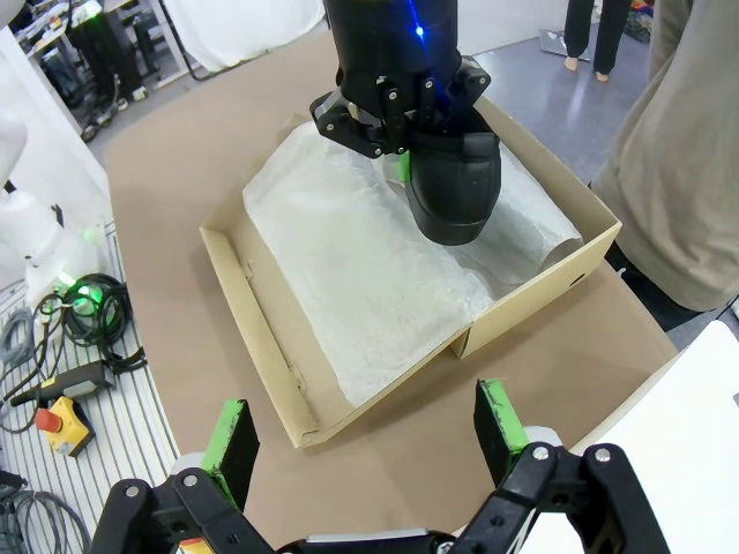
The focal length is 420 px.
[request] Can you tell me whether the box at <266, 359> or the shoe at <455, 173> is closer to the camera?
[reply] For the box at <266, 359> versus the shoe at <455, 173>, closer to the camera is the shoe.
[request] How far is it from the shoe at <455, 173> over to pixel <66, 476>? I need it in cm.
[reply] The direct distance between the shoe at <455, 173> and pixel <66, 476> works out to 79.4 cm.
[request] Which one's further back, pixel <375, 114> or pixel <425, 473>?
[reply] From the camera's viewpoint, the farther of pixel <375, 114> and pixel <425, 473> is pixel <425, 473>.
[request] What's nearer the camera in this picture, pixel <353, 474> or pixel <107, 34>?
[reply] Comparing pixel <353, 474> and pixel <107, 34>, the smaller distance from the camera belongs to pixel <353, 474>.
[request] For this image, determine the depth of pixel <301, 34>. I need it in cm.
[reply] From where the picture was taken, pixel <301, 34> is about 244.6 cm away.
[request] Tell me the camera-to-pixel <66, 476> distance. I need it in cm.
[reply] Pixel <66, 476> appears at a camera distance of 55.8 cm.
